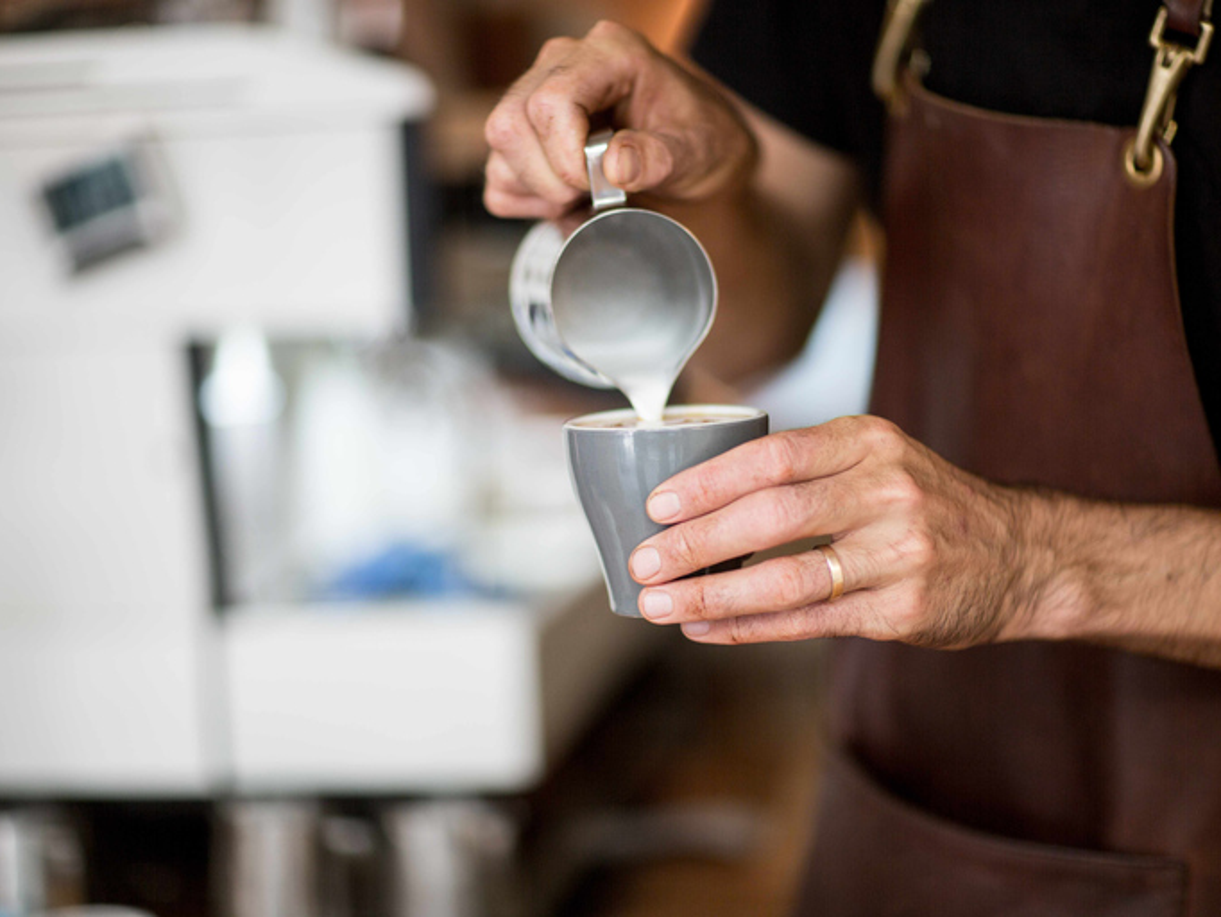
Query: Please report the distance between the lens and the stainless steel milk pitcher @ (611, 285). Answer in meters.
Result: 0.777 m.
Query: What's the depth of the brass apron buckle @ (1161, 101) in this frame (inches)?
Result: 34.2 in.
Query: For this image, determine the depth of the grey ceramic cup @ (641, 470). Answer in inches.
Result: 28.5 in.
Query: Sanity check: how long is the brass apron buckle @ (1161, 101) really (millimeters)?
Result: 90 mm.
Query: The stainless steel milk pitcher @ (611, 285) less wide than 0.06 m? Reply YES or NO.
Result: NO.
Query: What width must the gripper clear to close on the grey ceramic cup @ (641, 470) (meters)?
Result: 0.069 m.
